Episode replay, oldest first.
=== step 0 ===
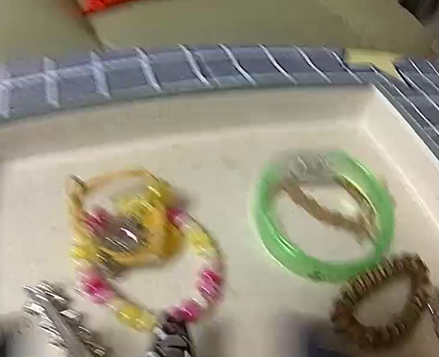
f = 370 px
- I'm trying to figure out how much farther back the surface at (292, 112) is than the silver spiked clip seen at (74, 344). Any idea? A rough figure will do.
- 122 mm.
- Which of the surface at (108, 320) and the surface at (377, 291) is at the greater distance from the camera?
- The surface at (377, 291).
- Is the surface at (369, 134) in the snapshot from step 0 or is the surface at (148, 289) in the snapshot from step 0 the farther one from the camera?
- The surface at (369, 134) in the snapshot from step 0.
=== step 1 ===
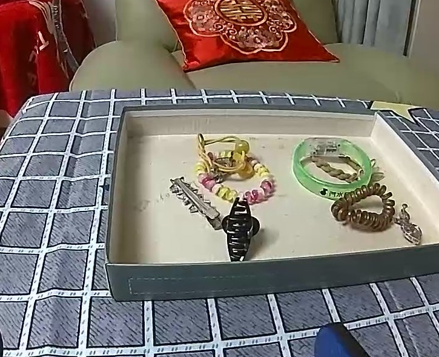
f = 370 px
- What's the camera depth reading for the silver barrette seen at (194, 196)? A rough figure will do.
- 290 mm.
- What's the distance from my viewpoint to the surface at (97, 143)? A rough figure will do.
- 369 mm.
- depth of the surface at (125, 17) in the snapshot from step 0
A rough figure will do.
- 599 mm.
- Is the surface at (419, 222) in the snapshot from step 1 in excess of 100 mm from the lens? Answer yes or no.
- Yes.
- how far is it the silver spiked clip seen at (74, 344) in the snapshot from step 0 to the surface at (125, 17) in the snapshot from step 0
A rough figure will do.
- 595 mm.
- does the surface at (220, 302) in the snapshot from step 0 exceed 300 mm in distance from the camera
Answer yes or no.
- No.
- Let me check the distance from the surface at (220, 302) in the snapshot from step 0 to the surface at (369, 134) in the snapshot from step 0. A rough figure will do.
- 184 mm.
